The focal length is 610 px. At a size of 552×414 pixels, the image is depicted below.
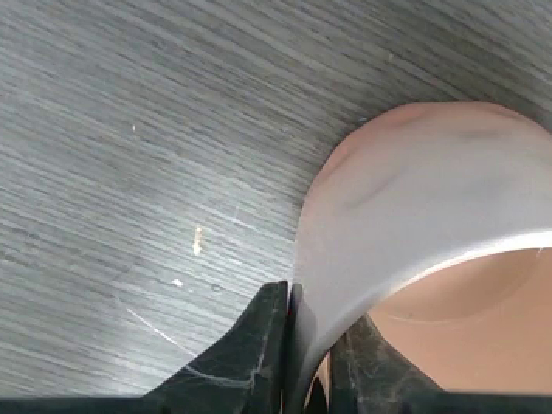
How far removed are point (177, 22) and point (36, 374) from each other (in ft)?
0.43

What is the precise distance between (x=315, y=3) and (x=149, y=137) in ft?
0.19

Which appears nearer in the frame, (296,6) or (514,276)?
(296,6)

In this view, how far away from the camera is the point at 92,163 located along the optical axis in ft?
0.58

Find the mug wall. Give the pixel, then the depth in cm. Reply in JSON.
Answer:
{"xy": [438, 207], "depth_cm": 10.8}

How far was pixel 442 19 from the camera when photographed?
0.534 ft

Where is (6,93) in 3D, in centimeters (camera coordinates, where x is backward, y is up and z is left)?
(-16.7, 3.0, 7.2)

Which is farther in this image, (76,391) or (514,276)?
(76,391)

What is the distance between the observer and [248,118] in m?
0.17

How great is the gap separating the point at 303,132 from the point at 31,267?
0.10 metres

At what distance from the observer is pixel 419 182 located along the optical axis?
0.12m

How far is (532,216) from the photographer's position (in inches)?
3.79

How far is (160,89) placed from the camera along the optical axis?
0.17 meters

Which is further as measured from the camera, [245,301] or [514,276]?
[245,301]

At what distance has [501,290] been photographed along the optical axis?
18.2cm

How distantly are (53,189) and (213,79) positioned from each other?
0.06m

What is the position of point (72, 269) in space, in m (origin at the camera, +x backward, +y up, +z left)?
(-0.194, -0.020, 0.064)

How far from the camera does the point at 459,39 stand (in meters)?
0.17
